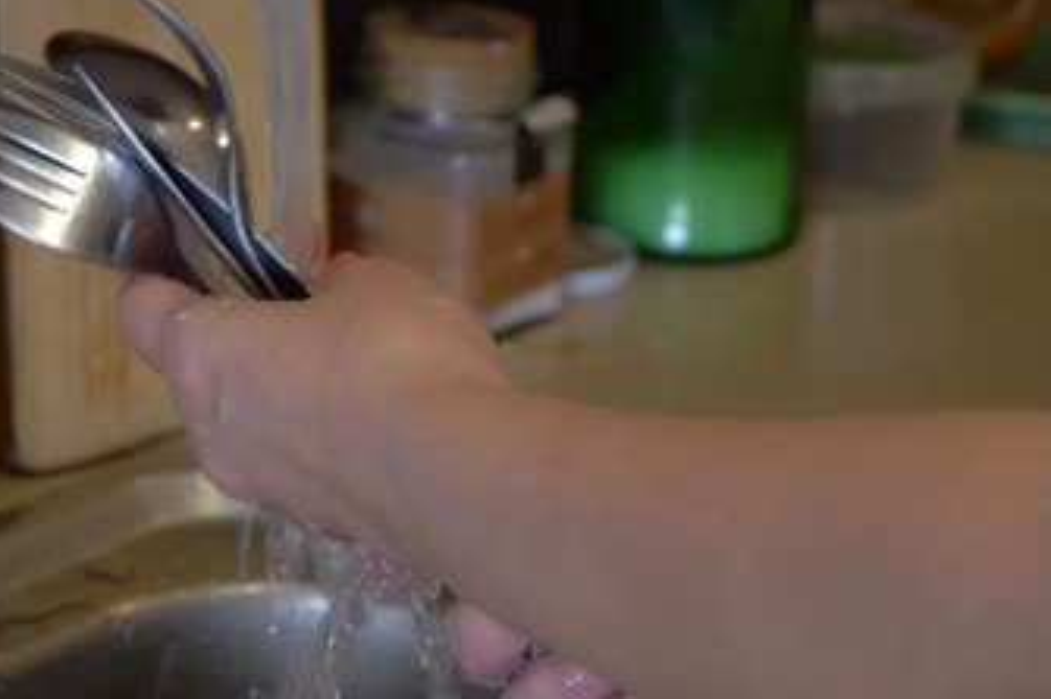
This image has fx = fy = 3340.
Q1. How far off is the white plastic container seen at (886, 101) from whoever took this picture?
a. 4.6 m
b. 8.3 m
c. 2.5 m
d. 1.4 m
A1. d.

